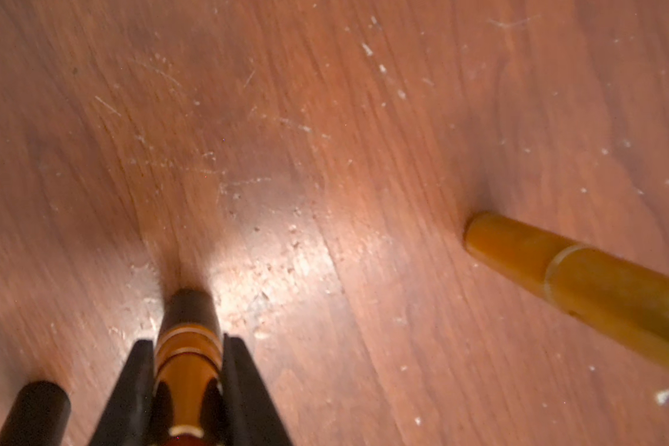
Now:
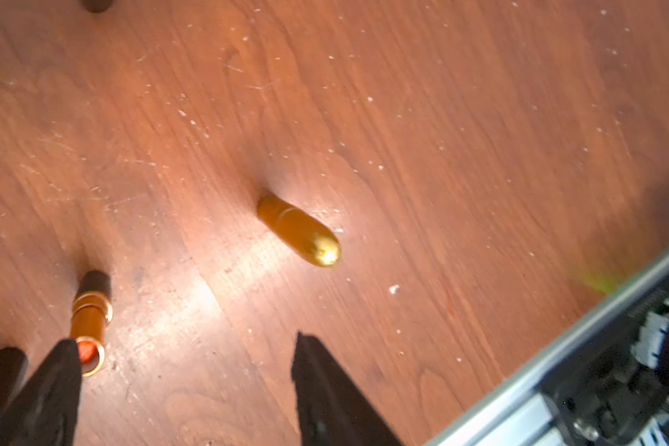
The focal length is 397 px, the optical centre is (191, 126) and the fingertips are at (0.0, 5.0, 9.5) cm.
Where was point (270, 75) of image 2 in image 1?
[526, 5]
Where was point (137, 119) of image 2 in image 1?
[292, 49]
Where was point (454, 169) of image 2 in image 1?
out of view
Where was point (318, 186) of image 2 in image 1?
[570, 207]
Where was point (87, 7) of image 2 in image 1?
out of view
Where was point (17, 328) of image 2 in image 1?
[59, 354]
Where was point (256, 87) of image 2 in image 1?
[498, 23]
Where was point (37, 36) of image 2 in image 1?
out of view
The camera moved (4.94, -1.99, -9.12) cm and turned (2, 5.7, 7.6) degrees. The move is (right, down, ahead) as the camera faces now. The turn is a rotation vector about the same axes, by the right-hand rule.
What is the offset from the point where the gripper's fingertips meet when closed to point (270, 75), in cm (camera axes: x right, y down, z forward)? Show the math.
Match in image 1: (526, 5)
Lens distortion: small
Without the rotation = (526, 5) rotated by (-2, -5.7, -7.6) degrees = (444, -9)
Parallax in x = 444 - 270 = 174 px
Pixels from centre = 444 - 191 = 253 px
Depth = (focal length * move right - pixels from centre * move ahead) / parallax = (397 * 4.94 - 253 * (-9.12)) / 174 = (1961.18 - (-2307.36)) / 174 = 4268.54 / 174 = 24.5 cm
Right of the camera = (x - centre x) * depth / focal length = (270 - 191) * 24.5 / 397 = 4.9 cm
Down from the camera = (y - centre y) * depth / focal length = (75 - 126) * 24.5 / 397 = -3.1 cm
Offset = (right, down, depth) - fingertips = (4.9, -3.1, 24.5) - (0.0, 5.0, 9.5) = (4.9, -8.1, 15.0) cm
Would closing now pinch that exact spot? no
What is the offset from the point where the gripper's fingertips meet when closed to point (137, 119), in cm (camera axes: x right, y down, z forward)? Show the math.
Match in image 1: (292, 49)
Lens distortion: small
Without the rotation = (292, 49) rotated by (-2, -5.7, -7.6) degrees = (241, 55)
Parallax in x = 241 - 137 = 104 px
Pixels from centre = 241 - 191 = 50 px
Depth = (focal length * move right - pixels from centre * move ahead) / parallax = (397 * 4.94 - 50 * (-9.12)) / 104 = (1961.18 - (-456)) / 104 = 2417.18 / 104 = 23.2 cm
Right of the camera = (x - centre x) * depth / focal length = (137 - 191) * 23.2 / 397 = -3.2 cm
Down from the camera = (y - centre y) * depth / focal length = (119 - 126) * 23.2 / 397 = -0.4 cm
Offset = (right, down, depth) - fingertips = (-3.2, -0.4, 23.2) - (0.0, 5.0, 9.5) = (-3.2, -5.4, 13.7) cm
Would closing now pinch that exact spot? no
